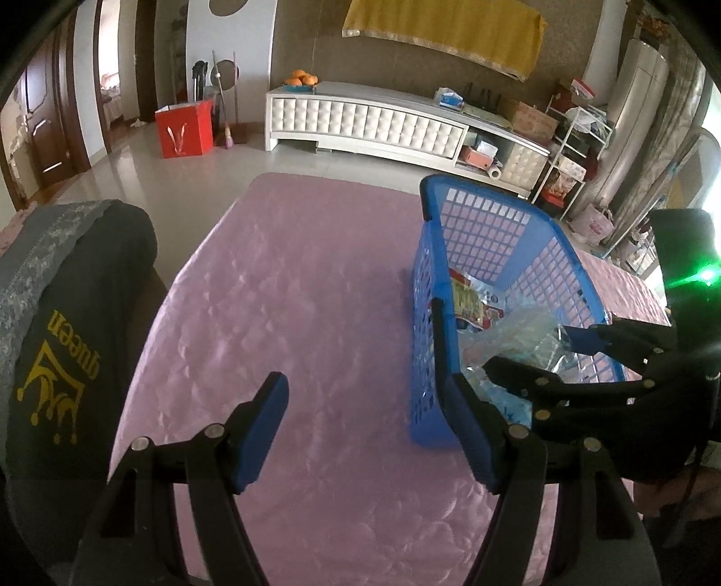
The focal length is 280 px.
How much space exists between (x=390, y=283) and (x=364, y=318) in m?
0.06

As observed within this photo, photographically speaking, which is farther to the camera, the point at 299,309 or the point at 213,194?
the point at 213,194

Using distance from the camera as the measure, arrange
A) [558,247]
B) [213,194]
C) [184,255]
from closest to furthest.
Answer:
[558,247] → [184,255] → [213,194]

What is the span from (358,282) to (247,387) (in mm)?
170

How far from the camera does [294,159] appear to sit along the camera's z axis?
137.0 cm

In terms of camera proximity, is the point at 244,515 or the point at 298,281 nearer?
the point at 244,515

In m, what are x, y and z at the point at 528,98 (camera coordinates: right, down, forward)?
(1.093, -1.346, 1.197)

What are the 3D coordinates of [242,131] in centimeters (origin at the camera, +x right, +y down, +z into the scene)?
(-80.6, -114.0, 146.4)

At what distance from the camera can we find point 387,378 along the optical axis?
0.837 feet

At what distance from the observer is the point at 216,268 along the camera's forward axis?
0.30 meters

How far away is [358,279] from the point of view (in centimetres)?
32.5

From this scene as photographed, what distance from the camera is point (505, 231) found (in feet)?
0.97

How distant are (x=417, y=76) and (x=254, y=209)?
1.59 m

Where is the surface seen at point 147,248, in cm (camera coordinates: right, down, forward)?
(-45.1, -11.3, 44.1)

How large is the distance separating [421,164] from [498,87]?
80.2 centimetres

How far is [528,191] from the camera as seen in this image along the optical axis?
1495 millimetres

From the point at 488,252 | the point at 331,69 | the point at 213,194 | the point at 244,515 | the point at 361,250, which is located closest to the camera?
the point at 244,515

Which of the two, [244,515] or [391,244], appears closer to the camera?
[244,515]

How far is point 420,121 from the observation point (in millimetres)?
1243

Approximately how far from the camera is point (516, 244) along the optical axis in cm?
30.4

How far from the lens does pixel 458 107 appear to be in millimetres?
1185

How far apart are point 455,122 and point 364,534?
165.0cm

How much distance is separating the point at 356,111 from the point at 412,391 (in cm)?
147.4
